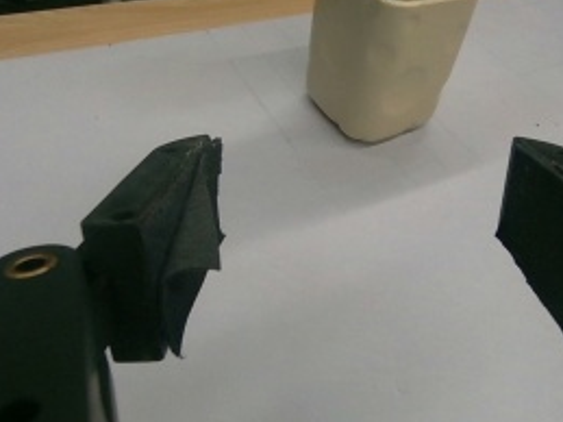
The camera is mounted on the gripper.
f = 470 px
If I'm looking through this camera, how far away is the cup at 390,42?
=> 26.4cm
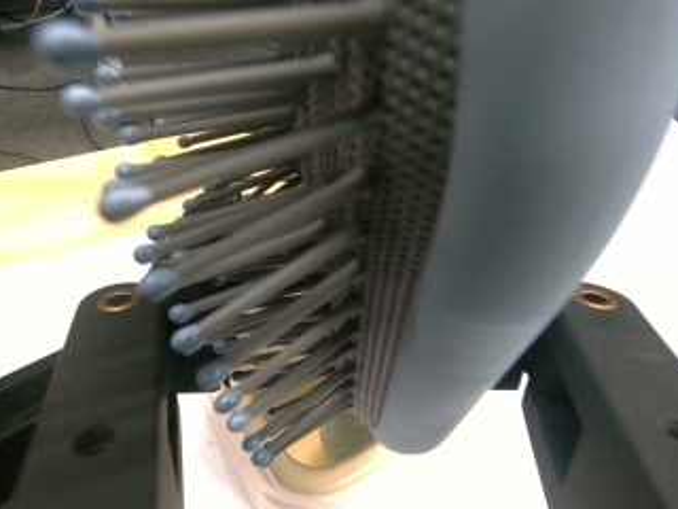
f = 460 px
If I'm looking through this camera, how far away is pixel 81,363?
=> 6.3cm
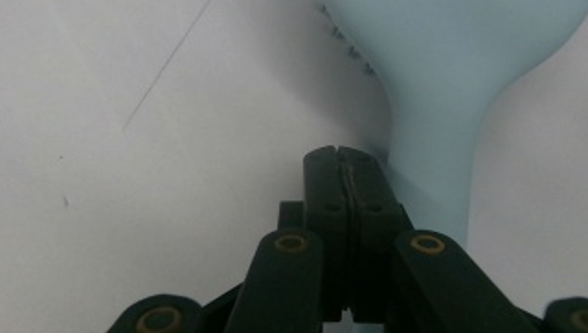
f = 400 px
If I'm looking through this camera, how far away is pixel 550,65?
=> 12.2cm
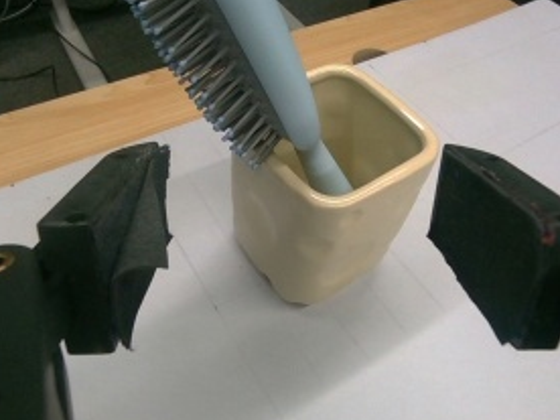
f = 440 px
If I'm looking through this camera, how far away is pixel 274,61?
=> 14.2cm
